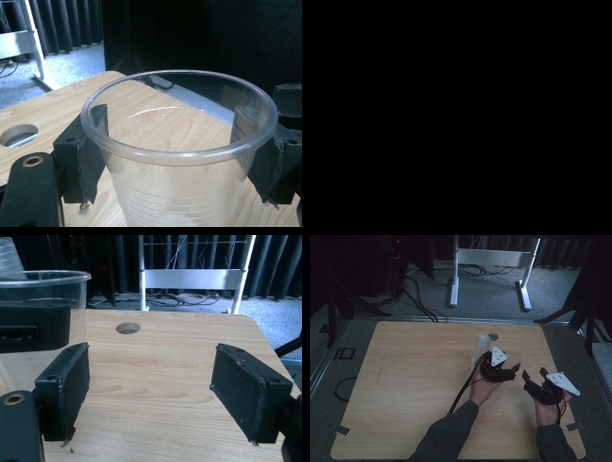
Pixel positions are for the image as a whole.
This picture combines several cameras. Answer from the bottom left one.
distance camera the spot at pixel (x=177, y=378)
292 millimetres
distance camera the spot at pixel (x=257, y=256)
1882 millimetres
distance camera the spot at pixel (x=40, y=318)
91 millimetres
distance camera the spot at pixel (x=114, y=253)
2032 millimetres
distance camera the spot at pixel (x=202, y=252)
1866 millimetres
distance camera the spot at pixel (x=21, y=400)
62 millimetres
